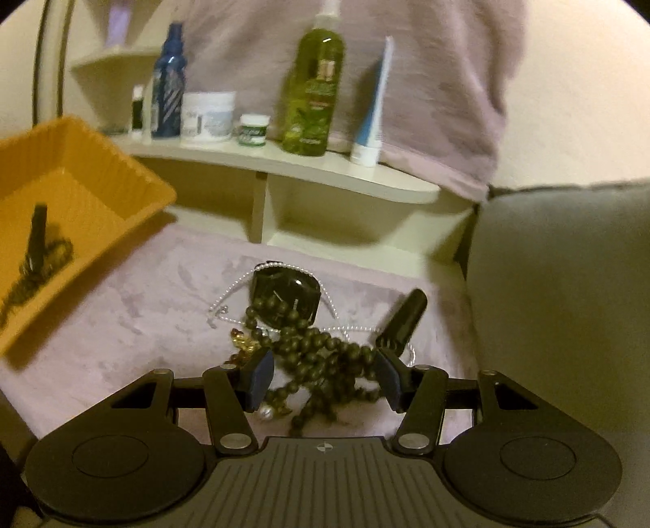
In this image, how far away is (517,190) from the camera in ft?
0.885

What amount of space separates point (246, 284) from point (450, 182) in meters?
0.238

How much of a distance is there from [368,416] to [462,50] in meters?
0.349

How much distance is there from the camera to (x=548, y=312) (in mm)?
157

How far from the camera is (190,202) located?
0.390 metres

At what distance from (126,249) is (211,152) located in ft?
0.444

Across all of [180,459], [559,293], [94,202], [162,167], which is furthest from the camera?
[162,167]

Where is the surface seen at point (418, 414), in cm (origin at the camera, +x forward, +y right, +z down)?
(6.6, 2.4, 3.2)

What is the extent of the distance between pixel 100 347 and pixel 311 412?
0.160 meters

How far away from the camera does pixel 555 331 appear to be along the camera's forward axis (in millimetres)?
145

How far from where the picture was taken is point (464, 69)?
0.754ft

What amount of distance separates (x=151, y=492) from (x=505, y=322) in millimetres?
239

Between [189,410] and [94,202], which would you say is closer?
[189,410]

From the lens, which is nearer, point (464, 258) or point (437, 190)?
point (437, 190)

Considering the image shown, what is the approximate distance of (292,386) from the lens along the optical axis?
0.184 m

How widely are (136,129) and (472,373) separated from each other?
1.590 ft

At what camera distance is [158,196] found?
0.956 feet

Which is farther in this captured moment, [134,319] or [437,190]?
[437,190]

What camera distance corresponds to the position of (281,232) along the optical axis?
35.7cm

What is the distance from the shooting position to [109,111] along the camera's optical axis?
13.50 inches

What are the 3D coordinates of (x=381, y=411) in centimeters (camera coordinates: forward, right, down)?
(18.2, 3.9, 8.5)

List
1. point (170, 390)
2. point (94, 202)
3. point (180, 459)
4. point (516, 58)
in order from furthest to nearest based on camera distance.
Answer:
1. point (94, 202)
2. point (516, 58)
3. point (170, 390)
4. point (180, 459)

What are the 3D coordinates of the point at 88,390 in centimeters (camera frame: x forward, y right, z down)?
(14.7, -15.6, 7.3)
